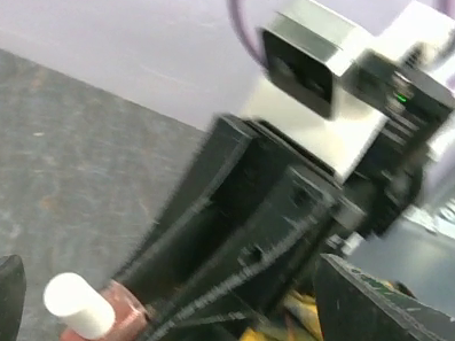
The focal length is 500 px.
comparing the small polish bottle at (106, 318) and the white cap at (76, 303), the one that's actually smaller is the white cap.
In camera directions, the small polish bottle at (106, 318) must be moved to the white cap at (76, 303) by 7 millimetres to the left, 10 millimetres up and 20 millimetres back.
